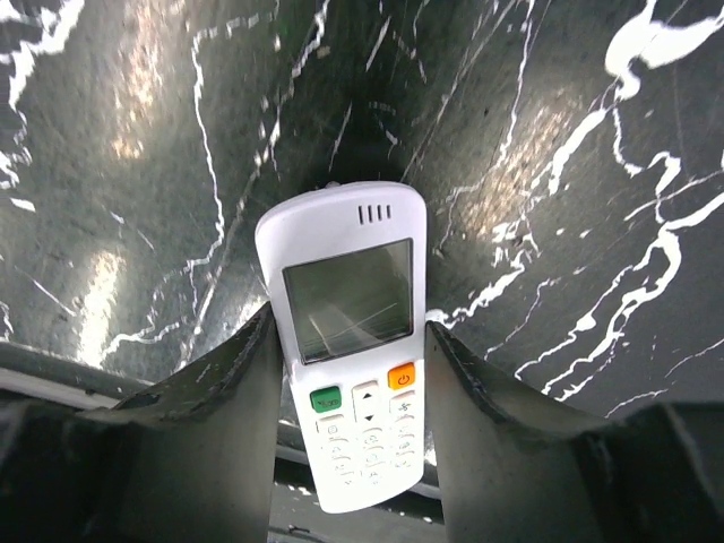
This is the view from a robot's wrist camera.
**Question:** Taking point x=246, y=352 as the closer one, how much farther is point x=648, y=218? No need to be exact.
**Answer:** 1 in.

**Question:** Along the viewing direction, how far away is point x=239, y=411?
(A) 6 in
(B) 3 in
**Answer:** B

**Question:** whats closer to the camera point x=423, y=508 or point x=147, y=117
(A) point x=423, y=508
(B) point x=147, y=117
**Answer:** B

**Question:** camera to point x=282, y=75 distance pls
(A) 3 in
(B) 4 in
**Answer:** B

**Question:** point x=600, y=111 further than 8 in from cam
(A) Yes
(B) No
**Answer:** B

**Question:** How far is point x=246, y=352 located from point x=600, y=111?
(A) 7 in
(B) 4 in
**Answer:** B

